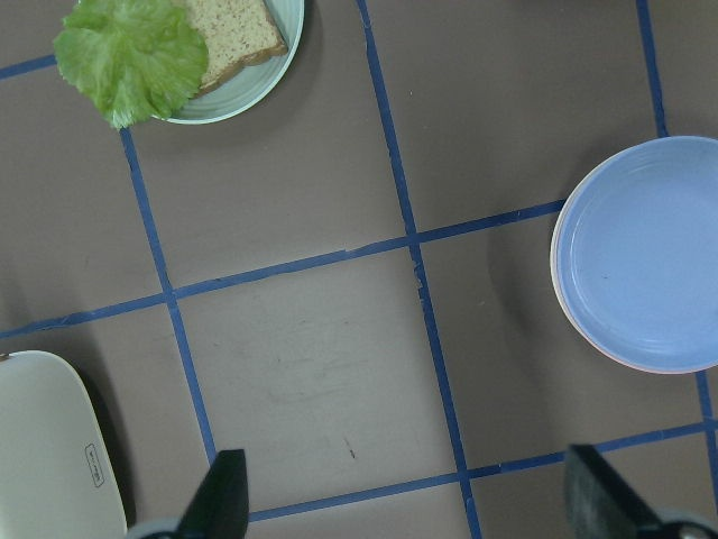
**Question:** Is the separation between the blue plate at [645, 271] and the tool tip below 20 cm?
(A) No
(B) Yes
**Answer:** (A)

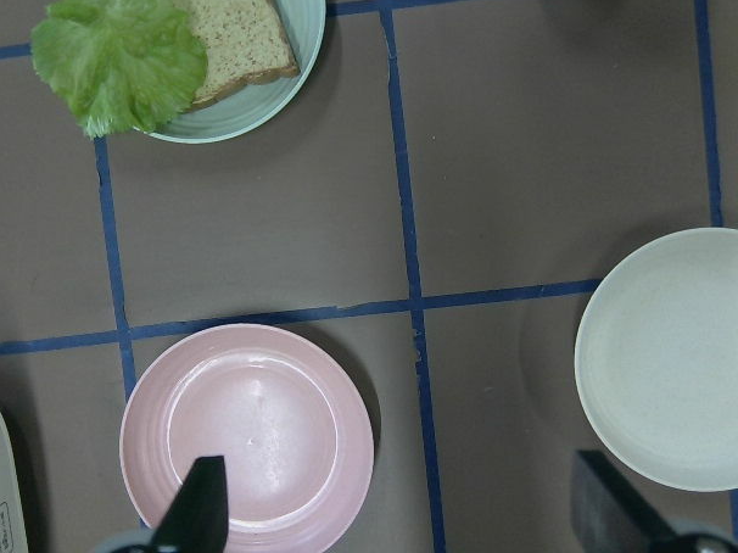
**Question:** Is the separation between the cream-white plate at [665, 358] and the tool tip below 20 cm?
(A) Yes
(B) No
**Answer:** (B)

